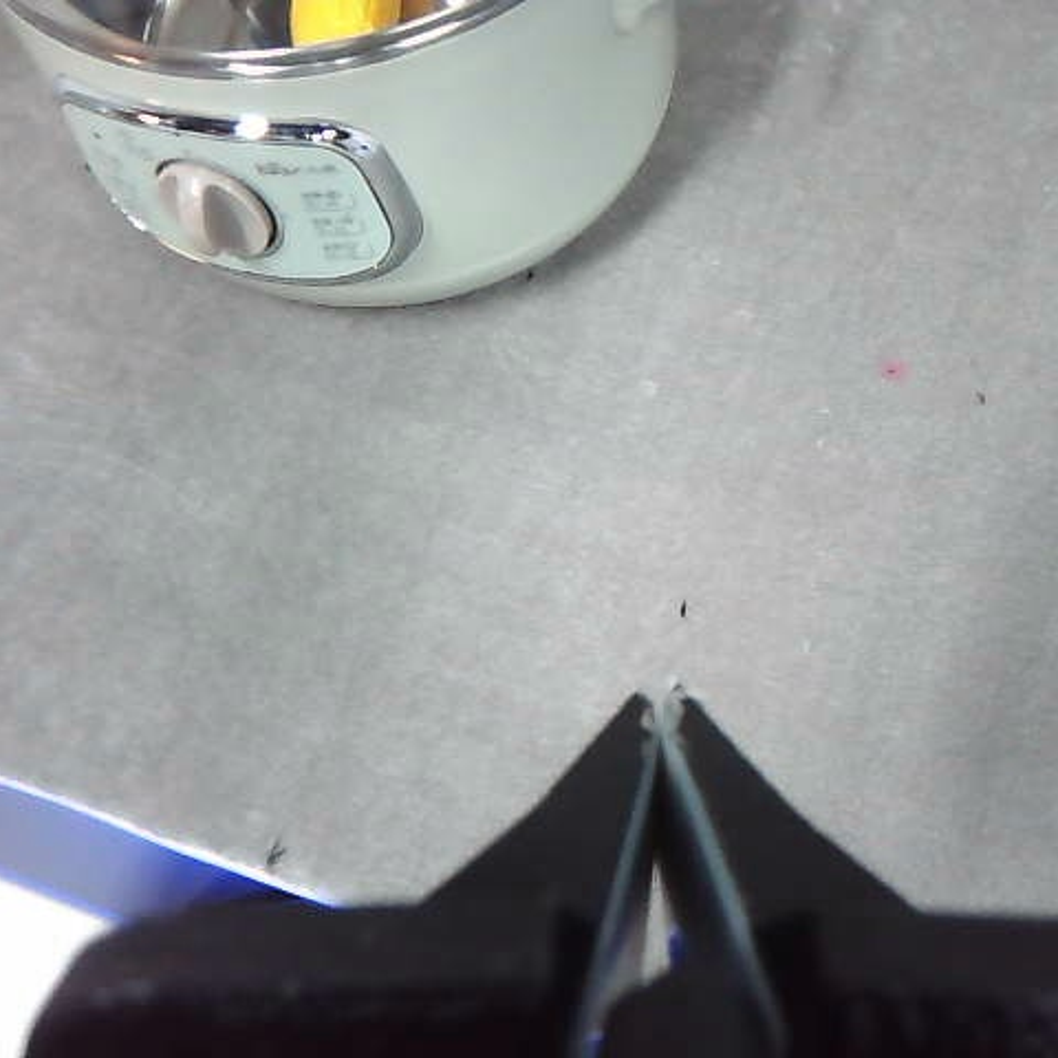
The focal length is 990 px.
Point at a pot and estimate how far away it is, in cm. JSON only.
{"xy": [369, 144], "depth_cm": 31.9}
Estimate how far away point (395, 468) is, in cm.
39.6
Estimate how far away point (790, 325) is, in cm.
41.6
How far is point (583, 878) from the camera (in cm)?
8.3
